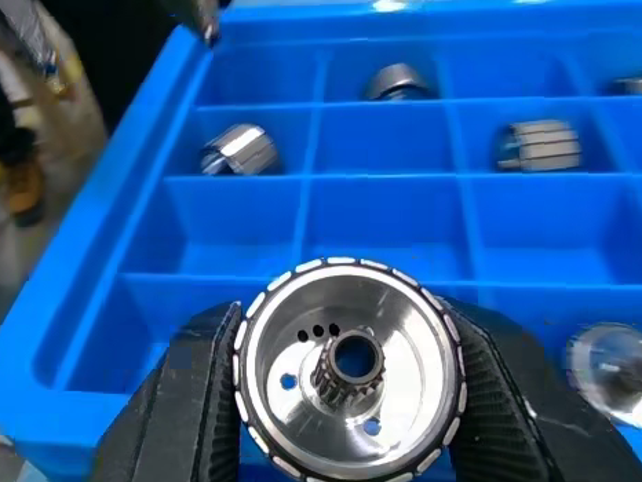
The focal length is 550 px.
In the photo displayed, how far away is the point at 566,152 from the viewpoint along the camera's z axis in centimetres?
21.0

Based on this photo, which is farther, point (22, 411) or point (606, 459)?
point (22, 411)

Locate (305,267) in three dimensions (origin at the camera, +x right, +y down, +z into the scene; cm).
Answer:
(-0.3, 0.4, 8.9)

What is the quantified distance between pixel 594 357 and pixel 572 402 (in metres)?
0.093

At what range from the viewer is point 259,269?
8.01 inches

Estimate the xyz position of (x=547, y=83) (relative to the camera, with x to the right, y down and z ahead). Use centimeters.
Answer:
(10.6, -7.4, 26.6)

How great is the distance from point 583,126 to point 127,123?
0.585ft

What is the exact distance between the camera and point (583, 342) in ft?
0.503

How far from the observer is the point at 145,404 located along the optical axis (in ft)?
0.220

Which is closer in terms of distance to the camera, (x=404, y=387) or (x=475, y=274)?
(x=404, y=387)

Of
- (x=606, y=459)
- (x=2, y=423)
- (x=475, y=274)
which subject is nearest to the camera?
(x=606, y=459)

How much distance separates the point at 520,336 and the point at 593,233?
14.4cm

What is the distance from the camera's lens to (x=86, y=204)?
0.548ft

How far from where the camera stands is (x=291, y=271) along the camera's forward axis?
0.292 ft

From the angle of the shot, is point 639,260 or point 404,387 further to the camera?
point 639,260

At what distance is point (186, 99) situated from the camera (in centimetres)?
23.3

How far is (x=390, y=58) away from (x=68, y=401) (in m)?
0.212

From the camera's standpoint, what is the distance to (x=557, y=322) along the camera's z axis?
0.167 metres

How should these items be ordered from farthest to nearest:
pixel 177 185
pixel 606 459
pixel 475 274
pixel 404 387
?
pixel 177 185 > pixel 475 274 > pixel 404 387 > pixel 606 459

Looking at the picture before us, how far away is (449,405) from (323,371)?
0.019m

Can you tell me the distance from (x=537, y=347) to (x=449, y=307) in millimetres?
18

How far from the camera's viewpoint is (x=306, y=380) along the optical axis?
3.32 inches

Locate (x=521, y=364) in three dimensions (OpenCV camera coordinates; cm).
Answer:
(2.7, 1.7, 7.5)
